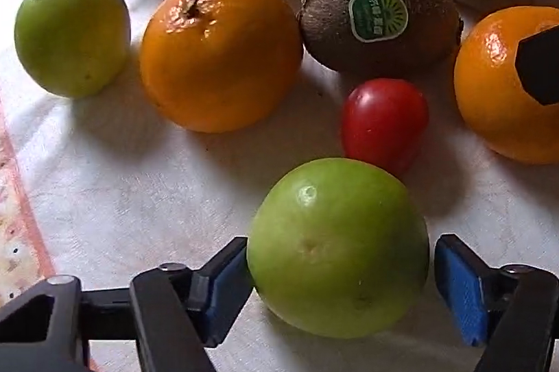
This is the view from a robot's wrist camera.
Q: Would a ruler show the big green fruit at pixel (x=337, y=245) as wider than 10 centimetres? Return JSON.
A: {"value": false}
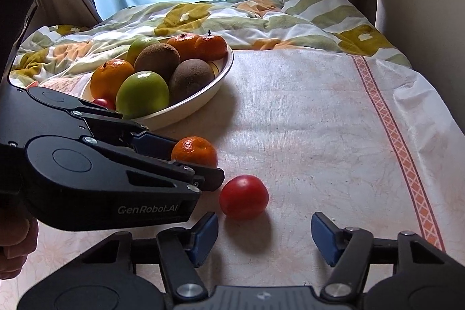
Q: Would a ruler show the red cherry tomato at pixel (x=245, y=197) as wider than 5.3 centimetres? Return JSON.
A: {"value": false}
